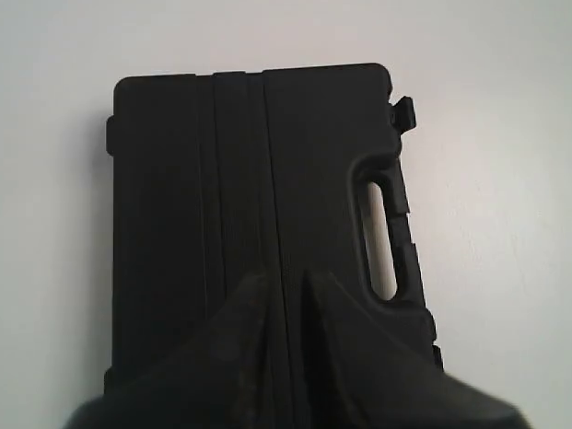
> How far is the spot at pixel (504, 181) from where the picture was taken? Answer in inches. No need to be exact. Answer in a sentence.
Measured from the camera, the spot at pixel (504, 181) is 15 in away.
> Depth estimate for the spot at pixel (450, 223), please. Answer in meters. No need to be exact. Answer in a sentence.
The distance from the camera to the spot at pixel (450, 223) is 0.38 m.
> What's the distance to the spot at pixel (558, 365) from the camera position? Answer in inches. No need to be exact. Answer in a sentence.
The spot at pixel (558, 365) lies at roughly 14 in from the camera.
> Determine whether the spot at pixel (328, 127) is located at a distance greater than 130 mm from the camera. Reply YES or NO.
YES
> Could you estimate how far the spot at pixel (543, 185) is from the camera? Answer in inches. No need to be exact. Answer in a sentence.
The spot at pixel (543, 185) is at a depth of 15 in.
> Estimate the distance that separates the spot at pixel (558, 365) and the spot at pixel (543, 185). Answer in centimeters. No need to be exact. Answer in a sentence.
The spot at pixel (558, 365) and the spot at pixel (543, 185) are 14 cm apart.
